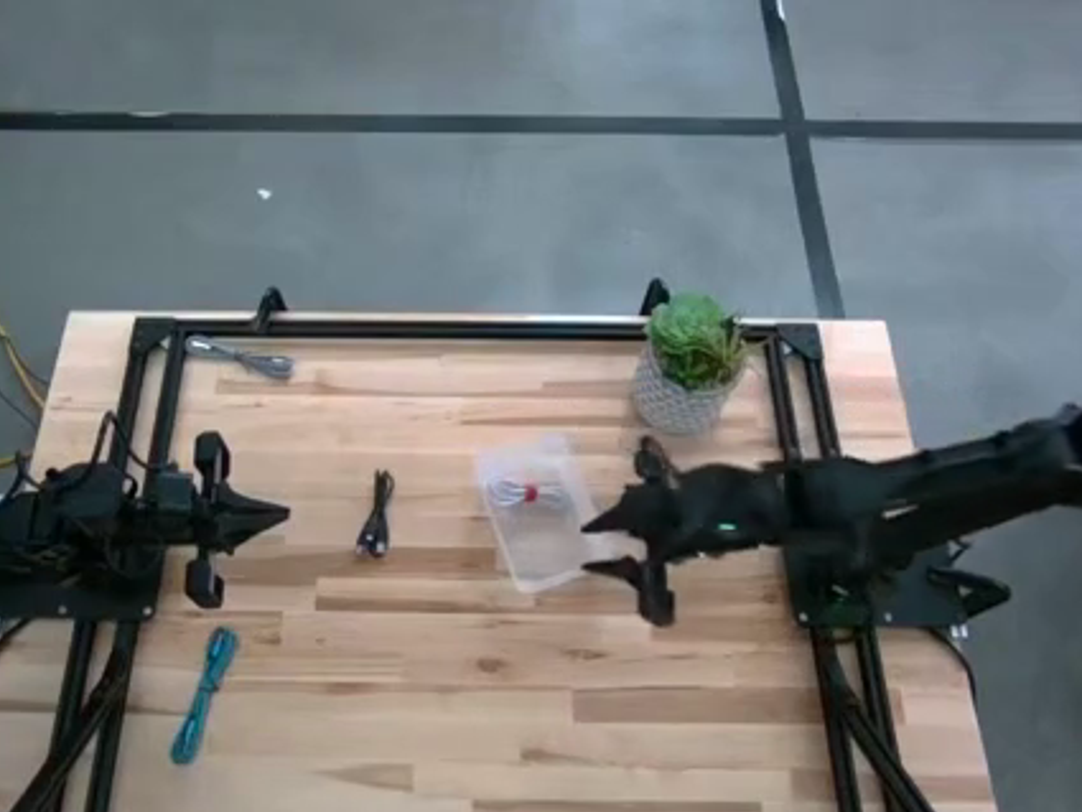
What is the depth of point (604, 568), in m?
0.85
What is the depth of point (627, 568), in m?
0.82
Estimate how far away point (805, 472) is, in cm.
75.1
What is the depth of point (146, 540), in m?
0.86
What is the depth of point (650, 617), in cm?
78.9
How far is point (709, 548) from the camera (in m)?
0.80
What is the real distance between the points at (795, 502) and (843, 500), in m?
0.04
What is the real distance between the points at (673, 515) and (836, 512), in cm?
14.5
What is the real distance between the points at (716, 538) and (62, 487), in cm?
63.8
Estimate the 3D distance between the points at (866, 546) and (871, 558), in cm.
1.5
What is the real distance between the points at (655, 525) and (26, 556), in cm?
65.2
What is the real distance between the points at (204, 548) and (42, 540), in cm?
16.4
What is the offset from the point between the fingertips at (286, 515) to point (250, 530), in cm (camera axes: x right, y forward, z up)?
-3.8, -0.4, -1.6
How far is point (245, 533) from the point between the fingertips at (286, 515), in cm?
4.9
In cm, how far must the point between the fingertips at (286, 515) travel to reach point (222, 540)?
7.3
